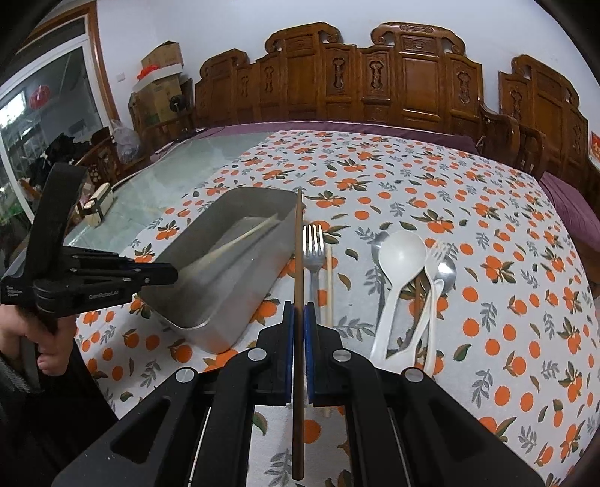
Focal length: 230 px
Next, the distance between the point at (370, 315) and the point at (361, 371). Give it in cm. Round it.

Somewhere around 15 cm.

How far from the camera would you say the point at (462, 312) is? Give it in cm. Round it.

Approximately 19 cm.

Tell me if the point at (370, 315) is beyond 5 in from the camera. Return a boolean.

True

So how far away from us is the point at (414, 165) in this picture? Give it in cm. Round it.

It's about 43 cm away.

